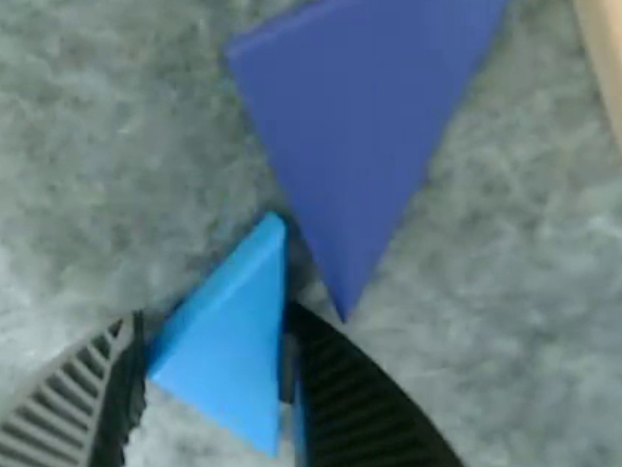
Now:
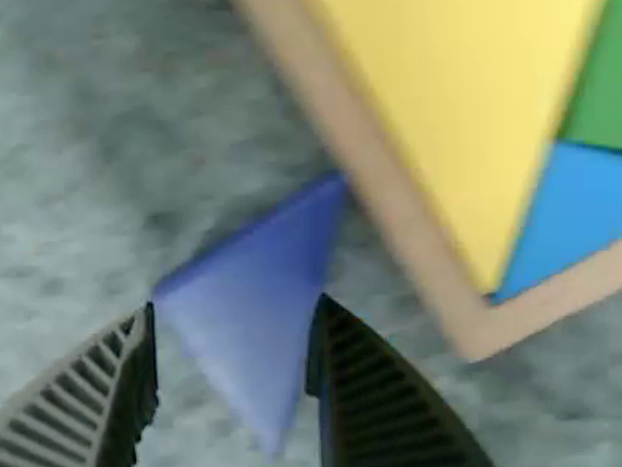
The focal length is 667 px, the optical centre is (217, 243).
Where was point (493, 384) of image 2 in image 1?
out of view
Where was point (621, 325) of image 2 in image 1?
out of view
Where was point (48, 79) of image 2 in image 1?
out of view
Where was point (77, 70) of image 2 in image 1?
out of view
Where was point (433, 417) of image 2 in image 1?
on the gripper
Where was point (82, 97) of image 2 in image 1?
out of view
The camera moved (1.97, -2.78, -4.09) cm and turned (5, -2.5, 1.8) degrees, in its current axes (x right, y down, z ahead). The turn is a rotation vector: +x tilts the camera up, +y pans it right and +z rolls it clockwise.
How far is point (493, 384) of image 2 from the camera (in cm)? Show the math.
In image 1: out of view, so can't triangulate
Depth ≈ 14.4 cm
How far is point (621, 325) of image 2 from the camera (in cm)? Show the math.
In image 1: out of view, so can't triangulate
Depth ≈ 13.6 cm
